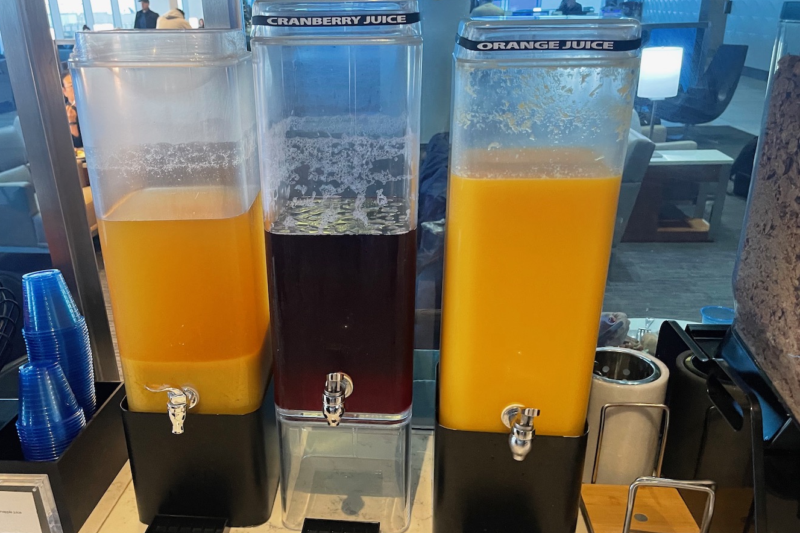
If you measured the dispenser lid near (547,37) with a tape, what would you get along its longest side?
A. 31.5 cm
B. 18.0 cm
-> B. 18.0 cm
